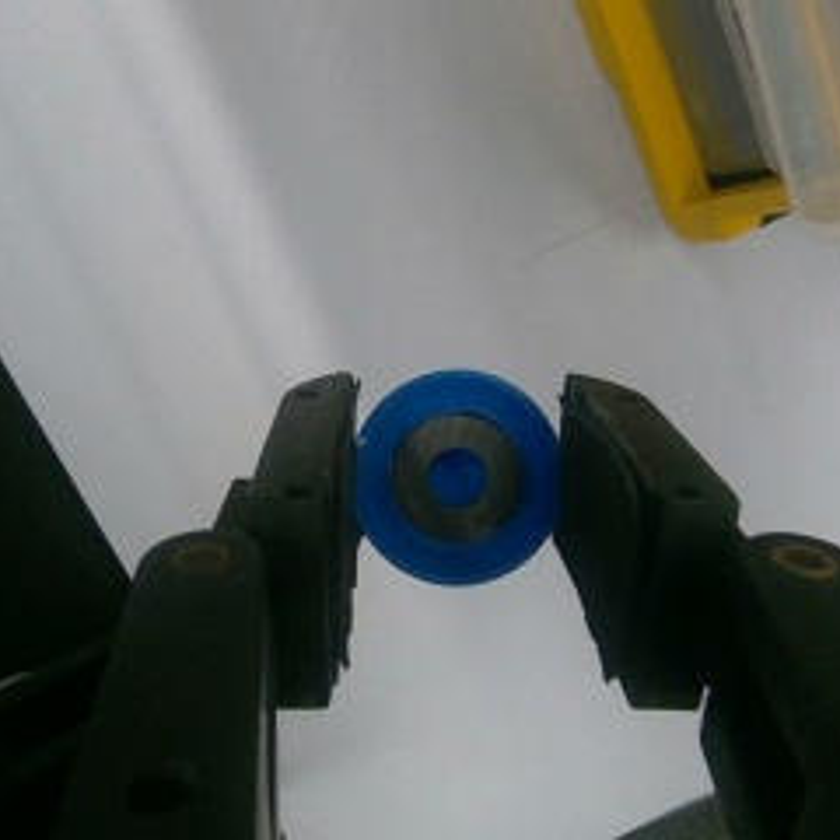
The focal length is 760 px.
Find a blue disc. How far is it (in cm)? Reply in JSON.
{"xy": [456, 446], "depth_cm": 8.9}
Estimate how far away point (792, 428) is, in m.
0.349
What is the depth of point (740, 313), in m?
0.335
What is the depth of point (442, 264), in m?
0.320
